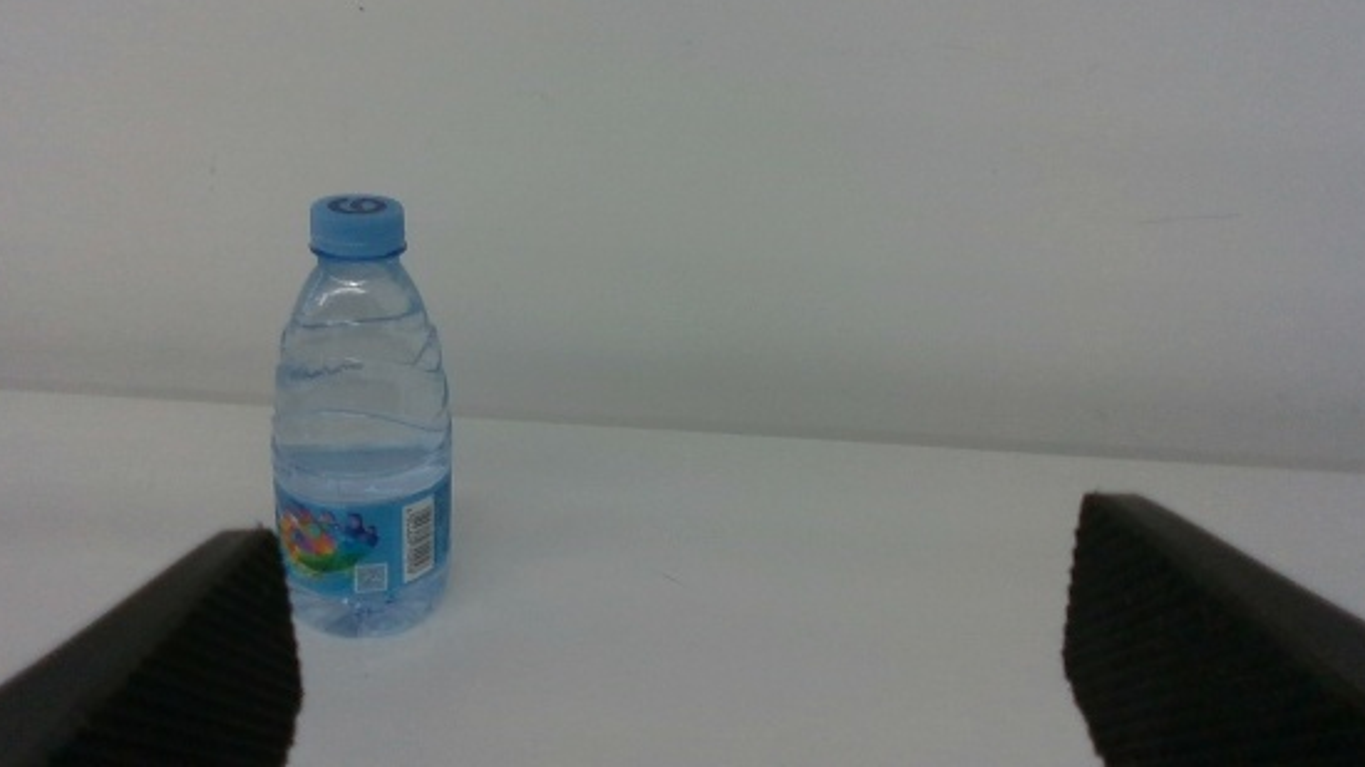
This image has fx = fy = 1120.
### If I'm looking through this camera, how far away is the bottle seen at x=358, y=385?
16.4 in, roughly.

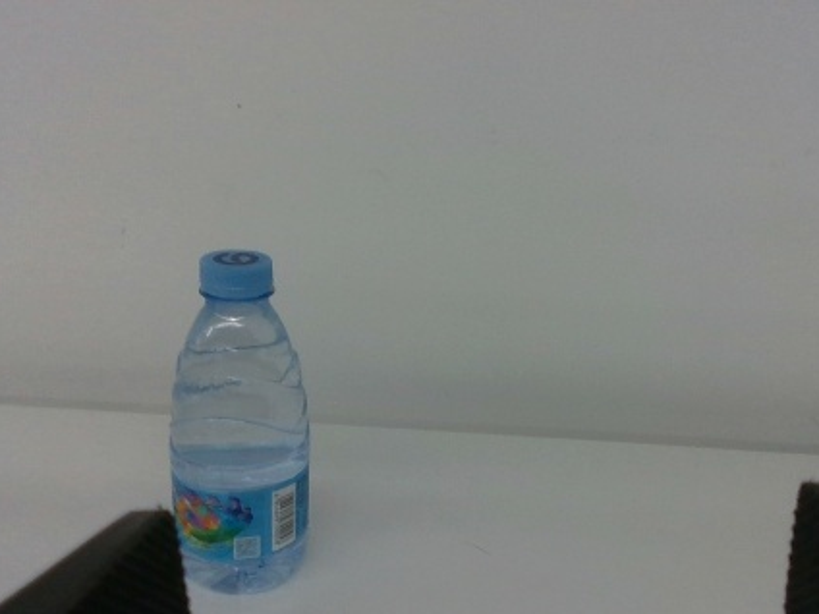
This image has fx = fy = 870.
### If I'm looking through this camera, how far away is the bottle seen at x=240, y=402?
16.4 in, roughly.

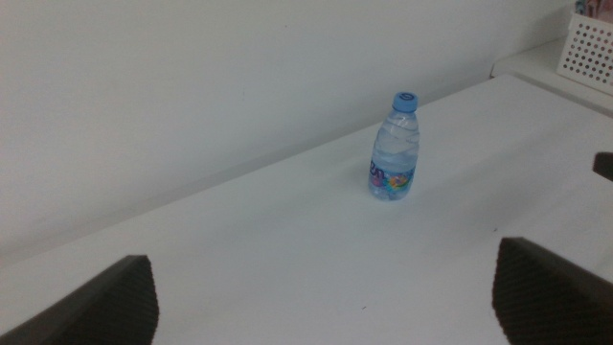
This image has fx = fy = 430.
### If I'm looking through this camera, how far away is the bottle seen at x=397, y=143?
23.3 in, roughly.

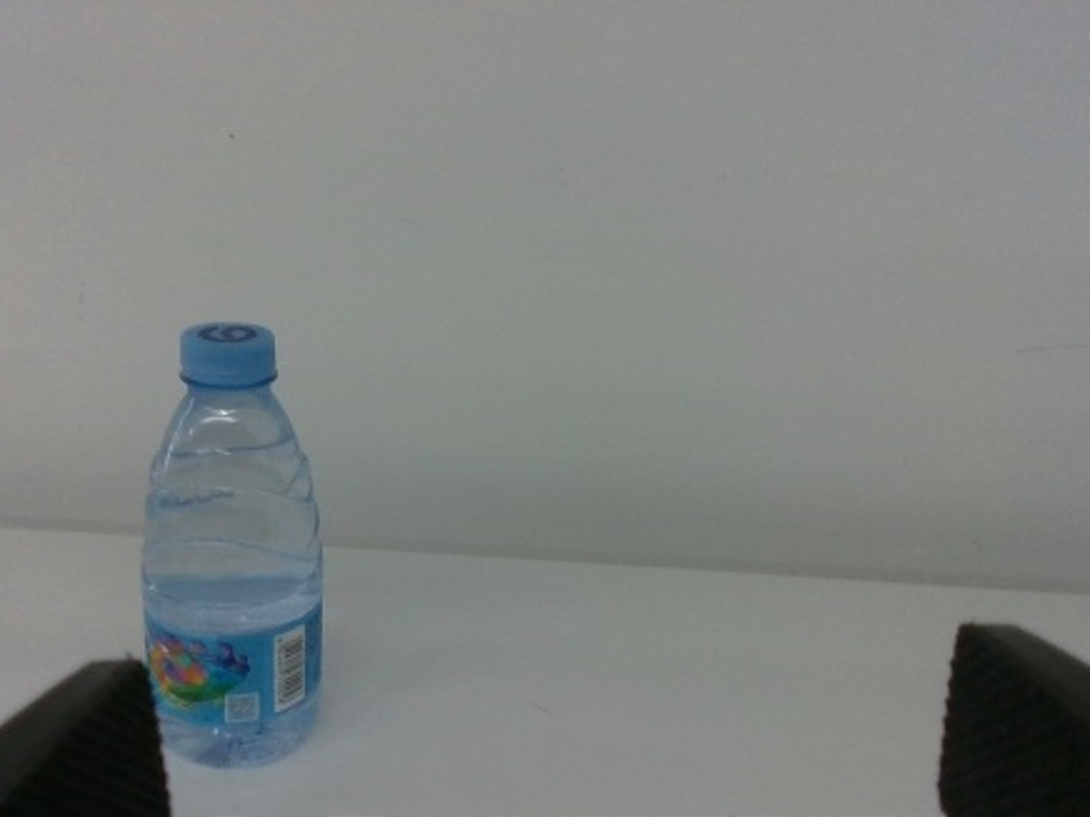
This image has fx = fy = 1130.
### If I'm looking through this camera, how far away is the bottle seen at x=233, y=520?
16.3 in, roughly.

